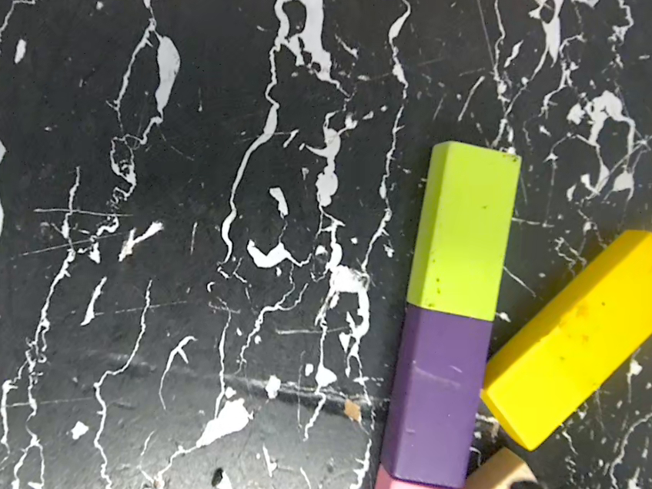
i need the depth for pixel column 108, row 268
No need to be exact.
19 cm
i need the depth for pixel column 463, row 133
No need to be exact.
22 cm
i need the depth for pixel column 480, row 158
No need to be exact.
20 cm
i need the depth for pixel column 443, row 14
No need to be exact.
21 cm
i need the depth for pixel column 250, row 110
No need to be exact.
20 cm
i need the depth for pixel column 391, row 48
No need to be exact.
21 cm
